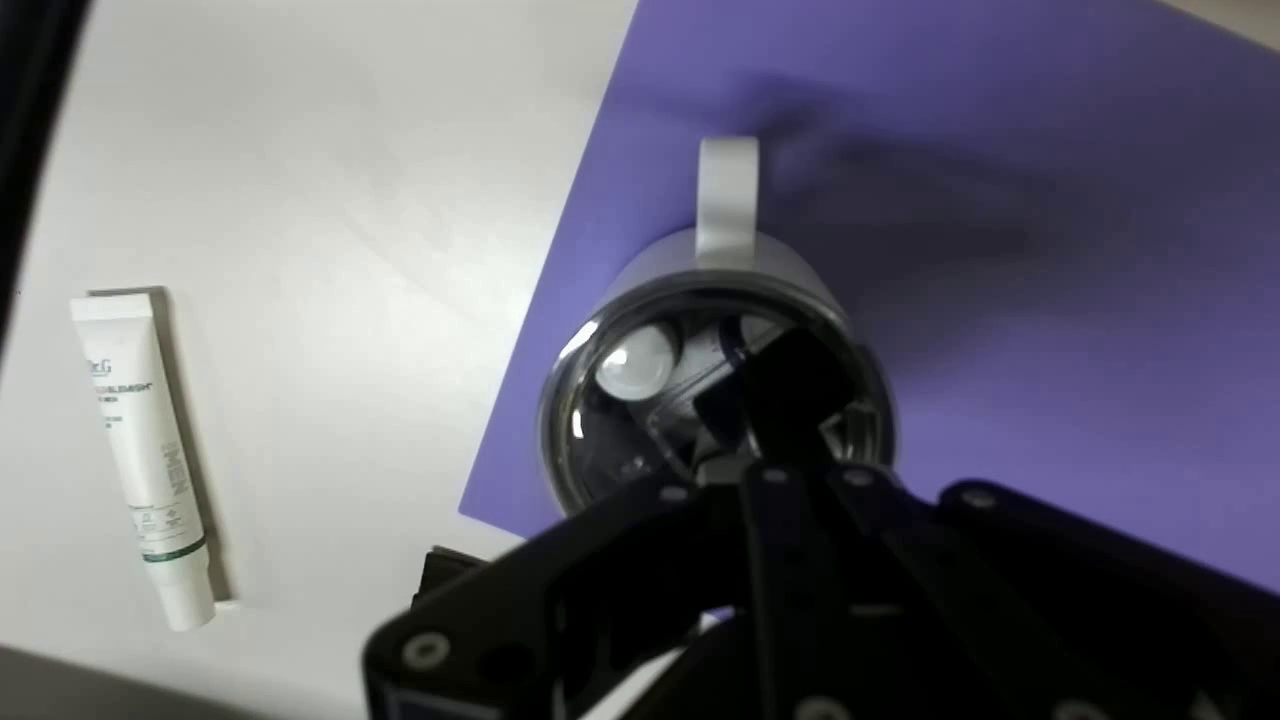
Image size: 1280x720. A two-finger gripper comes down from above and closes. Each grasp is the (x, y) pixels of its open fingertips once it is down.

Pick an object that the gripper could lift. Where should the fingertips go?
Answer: [[83, 431], [243, 493]]

